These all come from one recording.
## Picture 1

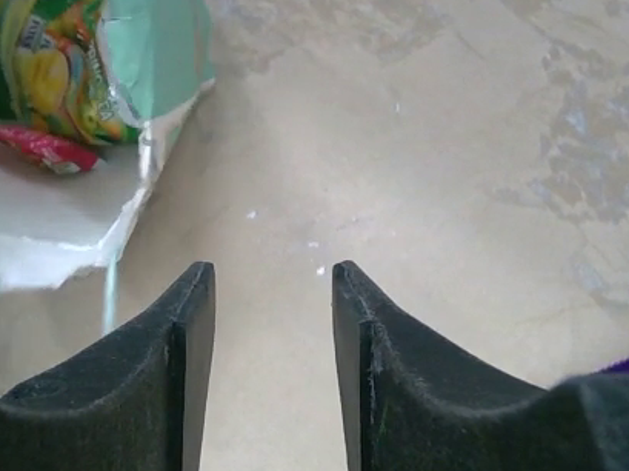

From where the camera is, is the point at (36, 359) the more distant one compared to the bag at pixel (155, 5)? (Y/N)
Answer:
Y
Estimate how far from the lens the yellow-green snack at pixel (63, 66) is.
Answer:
42.7 cm
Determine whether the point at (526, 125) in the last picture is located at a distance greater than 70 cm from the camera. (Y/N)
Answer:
N
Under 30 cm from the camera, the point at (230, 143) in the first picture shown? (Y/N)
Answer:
N
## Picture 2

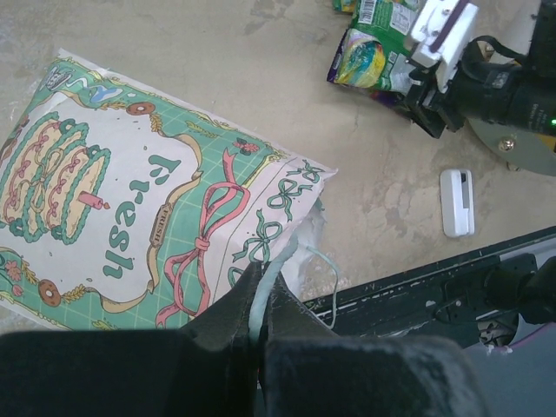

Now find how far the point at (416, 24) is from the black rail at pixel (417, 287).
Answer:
36.0 cm
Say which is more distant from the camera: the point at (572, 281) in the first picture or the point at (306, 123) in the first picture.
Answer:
The point at (306, 123) in the first picture
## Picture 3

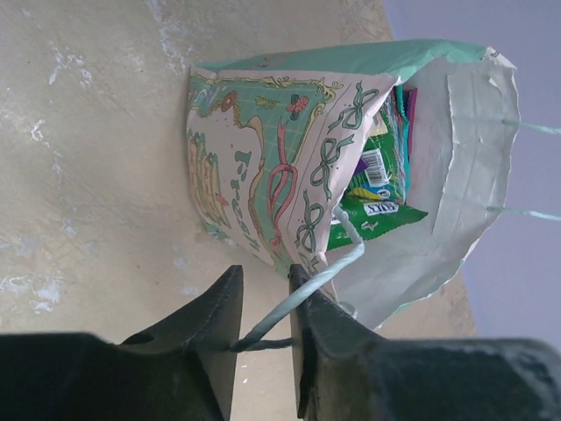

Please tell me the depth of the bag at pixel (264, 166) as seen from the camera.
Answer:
21.5 cm
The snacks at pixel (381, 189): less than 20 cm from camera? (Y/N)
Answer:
N
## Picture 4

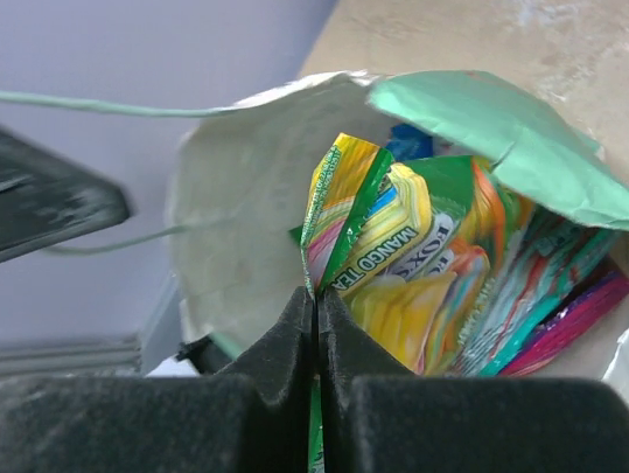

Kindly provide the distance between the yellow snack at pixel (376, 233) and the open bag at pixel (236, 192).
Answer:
13.9 cm
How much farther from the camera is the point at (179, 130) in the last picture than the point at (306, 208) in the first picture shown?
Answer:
10.5 cm
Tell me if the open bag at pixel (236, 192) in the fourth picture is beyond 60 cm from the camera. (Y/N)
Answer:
N
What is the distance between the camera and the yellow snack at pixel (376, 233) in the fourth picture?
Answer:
14.2 cm
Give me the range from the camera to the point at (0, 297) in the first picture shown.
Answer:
45.4 cm
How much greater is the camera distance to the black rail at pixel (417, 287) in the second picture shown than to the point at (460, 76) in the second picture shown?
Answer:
16.5 cm
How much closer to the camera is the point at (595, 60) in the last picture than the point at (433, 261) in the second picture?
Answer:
16.3 cm
